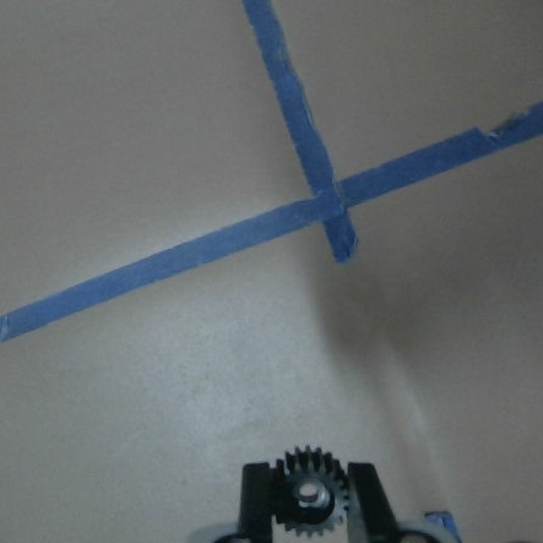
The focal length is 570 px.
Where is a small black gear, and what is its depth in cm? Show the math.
Pixel: (310, 481)
Endpoints: (310, 449), (310, 535)
Size in the image = 535 - 449 = 86 px
Physical size ≈ 2.2 cm
Distance = focal length × physical size / size in the image = 570 × 2.2 / 86 = 14.6 cm
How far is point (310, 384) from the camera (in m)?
0.215
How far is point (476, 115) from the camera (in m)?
0.190
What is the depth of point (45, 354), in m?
0.229
